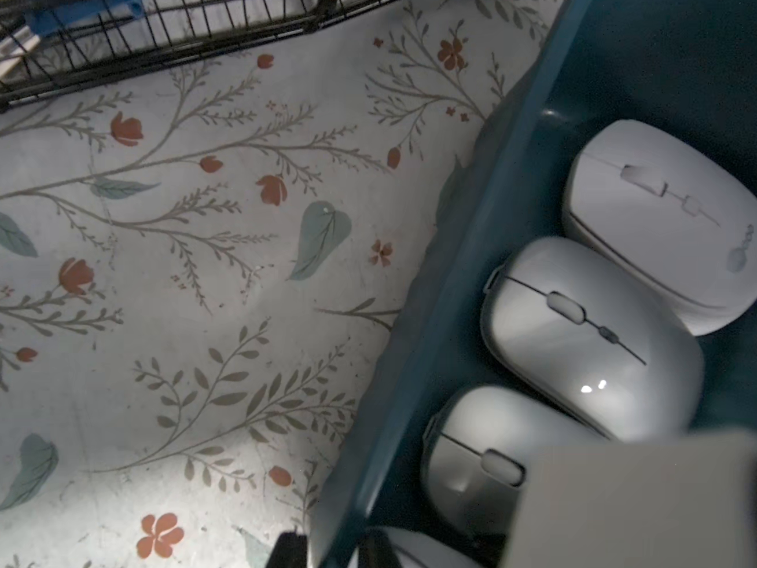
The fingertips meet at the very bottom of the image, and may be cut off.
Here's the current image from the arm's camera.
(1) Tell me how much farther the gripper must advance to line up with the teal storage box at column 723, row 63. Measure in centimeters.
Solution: 9.7 cm in the pointing direction.
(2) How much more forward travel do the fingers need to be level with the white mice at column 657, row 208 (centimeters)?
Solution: Around 8.7 cm to go.
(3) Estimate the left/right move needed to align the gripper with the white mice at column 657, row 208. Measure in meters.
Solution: Estimate: 0.124 m right.
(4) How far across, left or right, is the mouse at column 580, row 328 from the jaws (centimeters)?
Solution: From here, 8.7 cm right.
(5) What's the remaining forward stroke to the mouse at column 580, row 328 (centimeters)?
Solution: 5.7 cm in the pointing direction.
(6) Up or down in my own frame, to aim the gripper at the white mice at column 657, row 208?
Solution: In the gripper's frame, the vertical direction toward the white mice at column 657, row 208 is up.
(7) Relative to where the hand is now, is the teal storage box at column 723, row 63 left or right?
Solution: Should be right.
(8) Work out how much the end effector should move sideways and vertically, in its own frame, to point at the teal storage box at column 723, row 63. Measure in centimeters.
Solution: The gripper should go 13.8 cm right and 10.4 cm up.
